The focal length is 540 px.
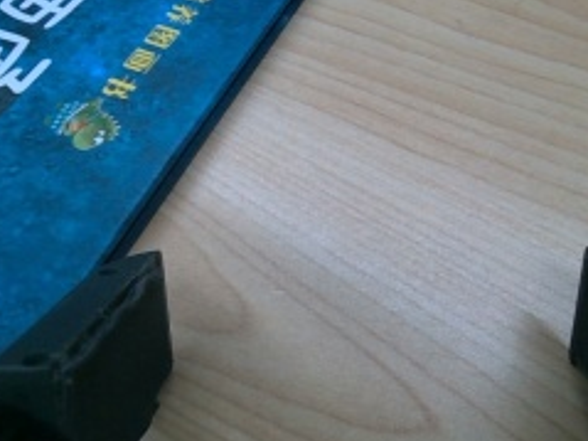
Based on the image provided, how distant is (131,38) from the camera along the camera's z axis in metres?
0.143

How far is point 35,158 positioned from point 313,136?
64 millimetres

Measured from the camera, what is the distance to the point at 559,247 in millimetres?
112

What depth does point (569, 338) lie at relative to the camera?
10.2cm

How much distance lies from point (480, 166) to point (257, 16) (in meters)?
0.072

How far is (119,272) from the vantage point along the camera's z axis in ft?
0.267

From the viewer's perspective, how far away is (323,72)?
142 millimetres

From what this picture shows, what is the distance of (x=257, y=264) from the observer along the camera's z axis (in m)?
0.113

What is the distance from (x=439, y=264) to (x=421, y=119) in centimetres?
4.0

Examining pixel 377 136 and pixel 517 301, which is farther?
pixel 377 136

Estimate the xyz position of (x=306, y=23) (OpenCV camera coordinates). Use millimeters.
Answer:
(4, -55, 153)

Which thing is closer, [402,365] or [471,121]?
[402,365]

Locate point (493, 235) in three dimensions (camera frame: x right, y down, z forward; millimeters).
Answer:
(44, 3, 115)

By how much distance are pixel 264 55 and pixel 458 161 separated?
59mm

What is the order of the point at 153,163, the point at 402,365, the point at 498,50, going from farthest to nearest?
1. the point at 498,50
2. the point at 153,163
3. the point at 402,365

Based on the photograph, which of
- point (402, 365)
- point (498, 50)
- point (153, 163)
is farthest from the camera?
point (498, 50)

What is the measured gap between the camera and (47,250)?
0.112 m

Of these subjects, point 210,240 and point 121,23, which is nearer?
point 210,240

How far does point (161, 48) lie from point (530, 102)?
9.6 centimetres

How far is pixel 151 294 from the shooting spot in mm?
80

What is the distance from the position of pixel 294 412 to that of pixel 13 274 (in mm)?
61

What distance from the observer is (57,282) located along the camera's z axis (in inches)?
3.89

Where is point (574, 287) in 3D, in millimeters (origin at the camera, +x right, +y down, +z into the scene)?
(58, 14, 107)
